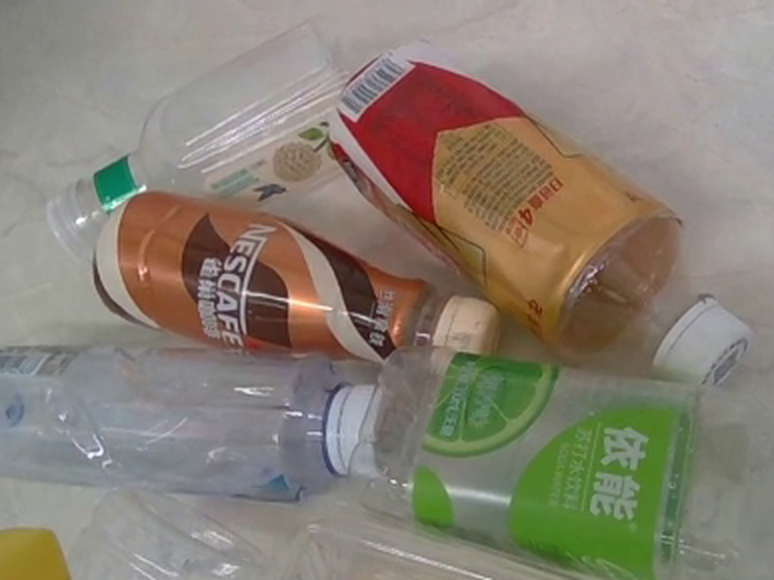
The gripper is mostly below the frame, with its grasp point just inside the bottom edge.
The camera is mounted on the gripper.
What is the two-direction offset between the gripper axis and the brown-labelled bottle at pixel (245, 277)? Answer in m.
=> 0.078 metres to the left / 0.062 metres down.
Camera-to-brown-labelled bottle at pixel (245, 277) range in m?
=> About 0.297 metres.
